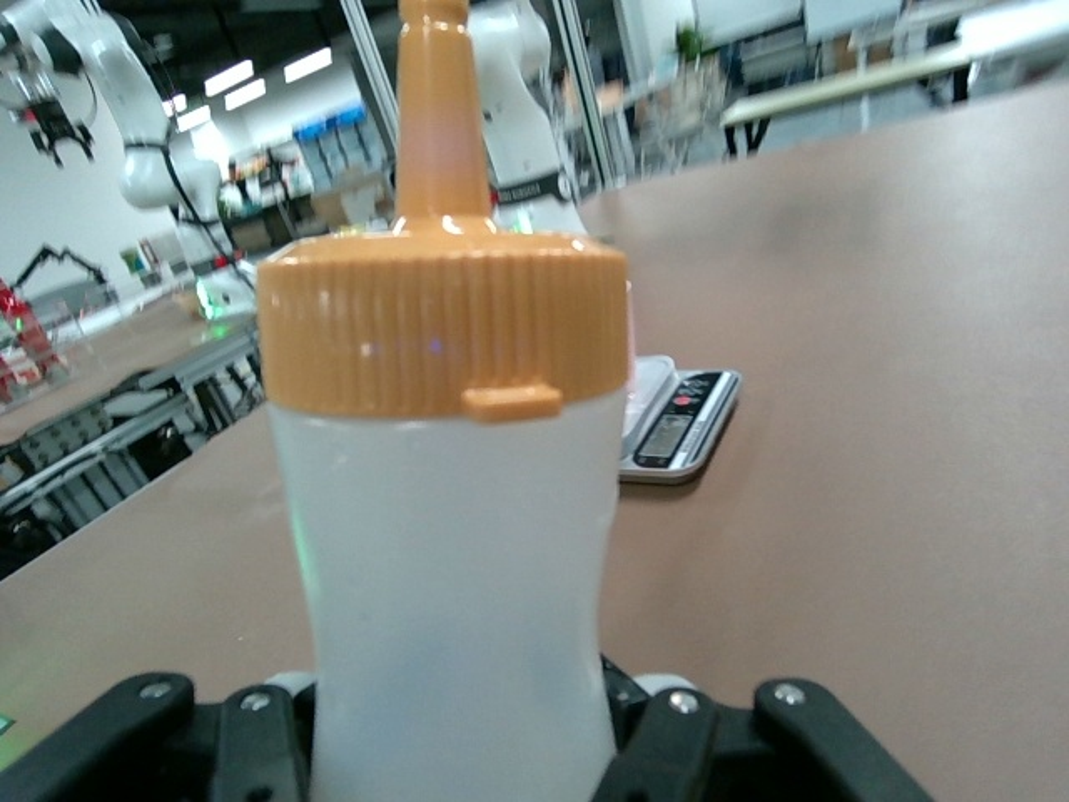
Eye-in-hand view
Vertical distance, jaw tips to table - 14.3 cm
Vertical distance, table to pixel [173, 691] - 19.4 cm
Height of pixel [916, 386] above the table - 0.0 cm
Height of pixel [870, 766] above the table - 16.8 cm
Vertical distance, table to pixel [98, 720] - 19.9 cm
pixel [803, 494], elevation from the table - 0.0 cm
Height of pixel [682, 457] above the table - 2.1 cm
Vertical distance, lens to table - 25.9 cm
